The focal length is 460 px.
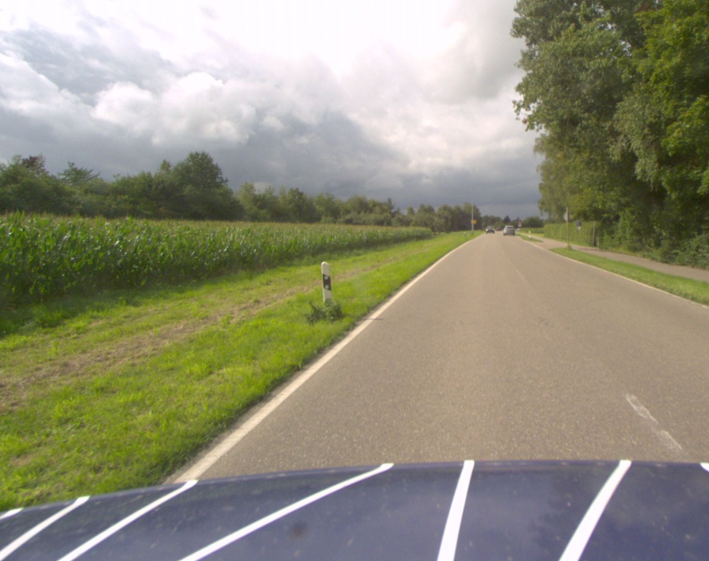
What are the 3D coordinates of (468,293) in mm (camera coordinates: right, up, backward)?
(2865, -338, -11113)

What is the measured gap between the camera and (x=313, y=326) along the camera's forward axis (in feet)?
26.3

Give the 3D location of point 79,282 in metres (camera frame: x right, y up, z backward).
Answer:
(-5.74, 0.06, -12.12)

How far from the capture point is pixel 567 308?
8545mm

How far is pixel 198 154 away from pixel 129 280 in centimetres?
7596

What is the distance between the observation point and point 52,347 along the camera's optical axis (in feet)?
28.3

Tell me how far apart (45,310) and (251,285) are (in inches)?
212

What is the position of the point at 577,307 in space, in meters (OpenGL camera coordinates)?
(4.57, -0.59, -8.76)

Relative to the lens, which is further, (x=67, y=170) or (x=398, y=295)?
(x=67, y=170)

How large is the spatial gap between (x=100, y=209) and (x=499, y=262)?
66456 mm

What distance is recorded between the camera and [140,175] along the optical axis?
82.1 m

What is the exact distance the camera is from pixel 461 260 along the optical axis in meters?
21.3

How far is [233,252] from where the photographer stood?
712 inches

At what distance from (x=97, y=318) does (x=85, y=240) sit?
320cm

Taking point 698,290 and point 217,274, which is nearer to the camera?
point 698,290

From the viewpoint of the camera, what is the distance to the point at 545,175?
66693 millimetres

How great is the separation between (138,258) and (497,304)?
9639mm

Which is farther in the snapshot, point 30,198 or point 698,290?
point 30,198

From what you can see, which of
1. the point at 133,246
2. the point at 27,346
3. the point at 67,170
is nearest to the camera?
the point at 27,346

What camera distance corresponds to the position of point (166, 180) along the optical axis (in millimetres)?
82531

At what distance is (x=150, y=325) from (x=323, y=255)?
16024 mm

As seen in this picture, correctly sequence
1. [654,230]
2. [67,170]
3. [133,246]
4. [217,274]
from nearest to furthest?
[133,246] → [217,274] → [654,230] → [67,170]

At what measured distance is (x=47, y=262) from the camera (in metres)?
11.7
